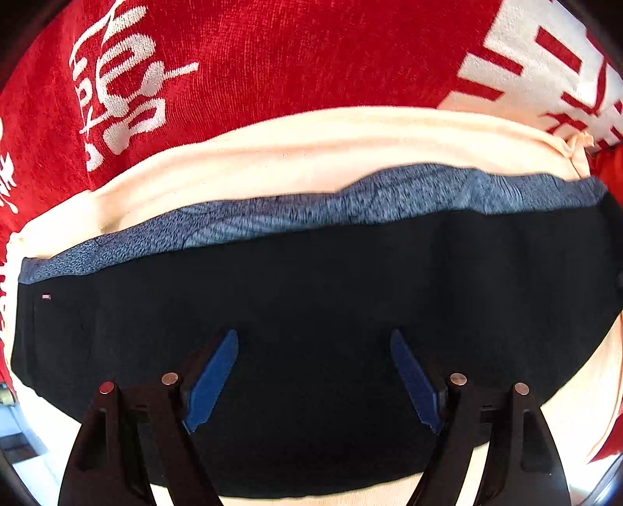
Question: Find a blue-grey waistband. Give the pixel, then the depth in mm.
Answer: <351, 202>, 148 mm

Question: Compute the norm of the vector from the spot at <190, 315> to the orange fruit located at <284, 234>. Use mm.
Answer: I don't see any orange fruit in this image.

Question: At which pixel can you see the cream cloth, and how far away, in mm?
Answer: <296, 156>, 158 mm

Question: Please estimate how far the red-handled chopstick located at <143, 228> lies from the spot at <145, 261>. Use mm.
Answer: No red-handled chopstick in view, so I can't say.

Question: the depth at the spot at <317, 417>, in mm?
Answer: roughly 102 mm

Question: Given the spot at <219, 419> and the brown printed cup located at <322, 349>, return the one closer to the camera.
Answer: The camera can't see the brown printed cup from here.

